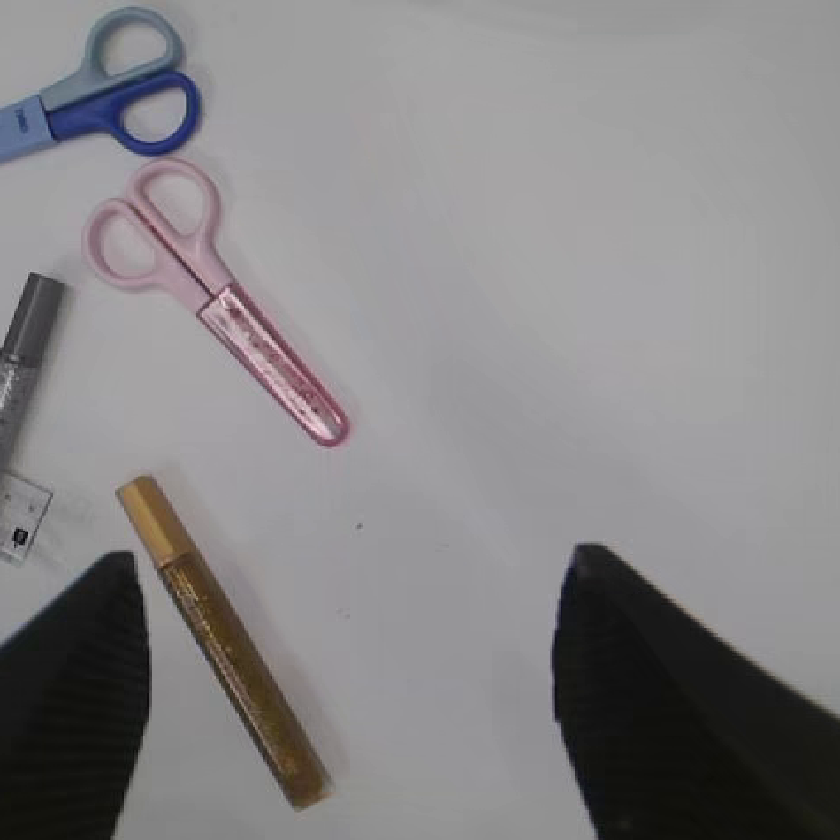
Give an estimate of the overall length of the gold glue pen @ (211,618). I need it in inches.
around 5.0 inches
